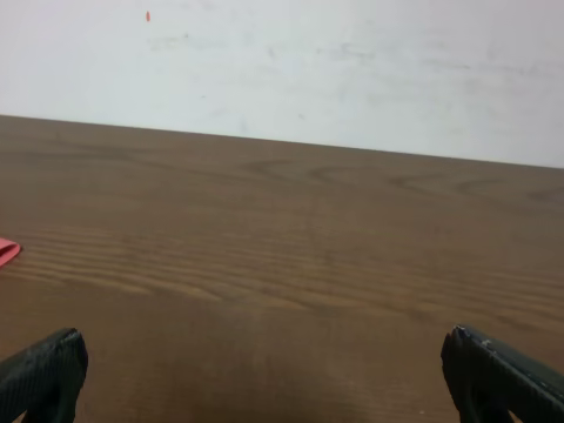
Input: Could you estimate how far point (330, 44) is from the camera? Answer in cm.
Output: 53.7cm.
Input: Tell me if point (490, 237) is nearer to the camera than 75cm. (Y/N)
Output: Y.
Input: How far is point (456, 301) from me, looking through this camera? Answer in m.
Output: 0.352m.
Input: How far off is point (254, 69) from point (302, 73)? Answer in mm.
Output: 71mm.
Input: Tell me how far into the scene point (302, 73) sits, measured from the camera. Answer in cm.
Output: 55.9cm.
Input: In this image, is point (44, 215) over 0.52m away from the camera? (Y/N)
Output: N.
